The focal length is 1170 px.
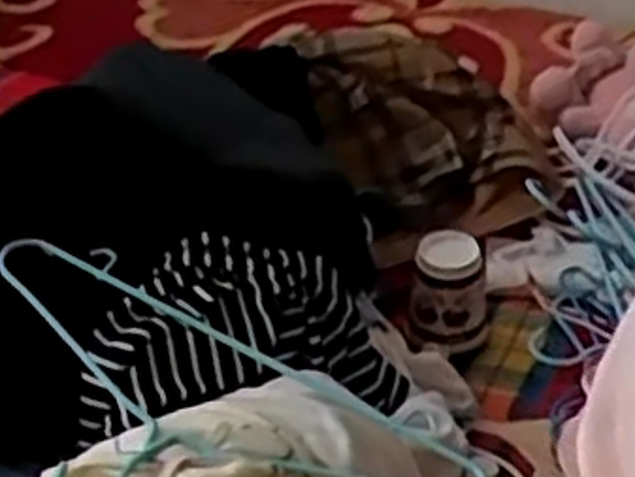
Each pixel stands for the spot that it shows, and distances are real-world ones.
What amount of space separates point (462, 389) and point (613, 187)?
396 mm

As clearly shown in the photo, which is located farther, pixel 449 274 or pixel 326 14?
pixel 326 14

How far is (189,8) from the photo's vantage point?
184.9cm

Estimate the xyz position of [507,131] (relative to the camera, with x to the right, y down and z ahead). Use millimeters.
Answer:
(231, -131, 1448)

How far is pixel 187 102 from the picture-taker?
1.24m

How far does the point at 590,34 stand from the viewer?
1.44 metres

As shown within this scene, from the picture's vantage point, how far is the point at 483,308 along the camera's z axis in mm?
1190

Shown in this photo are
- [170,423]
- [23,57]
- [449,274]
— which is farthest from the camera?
[23,57]

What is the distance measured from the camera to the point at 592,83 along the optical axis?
1454 mm

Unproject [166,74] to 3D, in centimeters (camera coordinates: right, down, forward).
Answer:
(-16.1, -17.5, 124.5)

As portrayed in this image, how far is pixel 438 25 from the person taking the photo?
70.31 inches

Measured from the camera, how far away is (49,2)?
1.83 metres

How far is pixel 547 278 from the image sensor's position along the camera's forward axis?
1.26 m

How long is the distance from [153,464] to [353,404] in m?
0.18

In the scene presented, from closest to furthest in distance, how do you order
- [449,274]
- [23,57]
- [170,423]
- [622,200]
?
1. [170,423]
2. [449,274]
3. [622,200]
4. [23,57]

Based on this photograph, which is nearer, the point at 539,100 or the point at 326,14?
the point at 539,100

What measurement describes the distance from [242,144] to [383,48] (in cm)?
29.8

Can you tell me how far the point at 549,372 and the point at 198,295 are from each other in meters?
0.39

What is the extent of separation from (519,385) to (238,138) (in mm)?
396

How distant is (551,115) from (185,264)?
0.68 meters

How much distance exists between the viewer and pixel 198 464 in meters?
0.83

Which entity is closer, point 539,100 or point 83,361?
point 83,361

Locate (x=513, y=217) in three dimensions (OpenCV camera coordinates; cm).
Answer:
(22.2, -2.3, 134.5)
